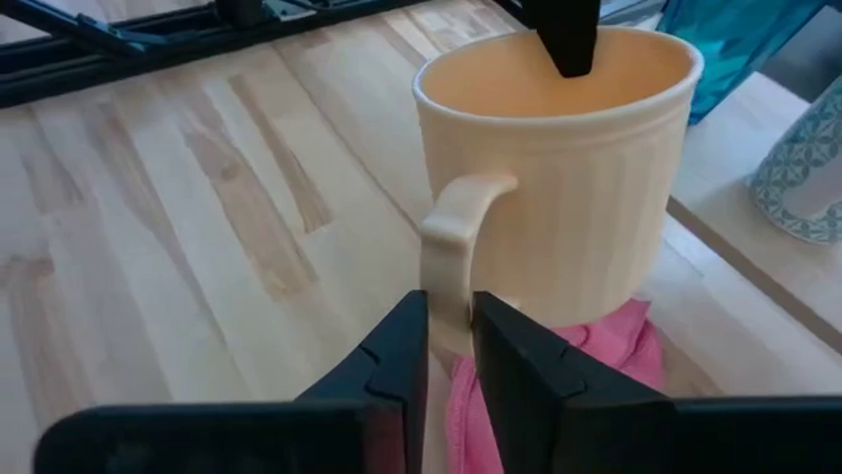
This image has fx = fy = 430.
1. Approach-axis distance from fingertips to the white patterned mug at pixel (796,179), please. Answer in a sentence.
The forward distance from the fingertips along the gripper's axis to the white patterned mug at pixel (796,179) is 14.5 centimeters.
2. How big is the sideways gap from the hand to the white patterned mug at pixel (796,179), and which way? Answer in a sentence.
With respect to the gripper tips, the lateral displacement of the white patterned mug at pixel (796,179) is 20.7 centimeters to the right.
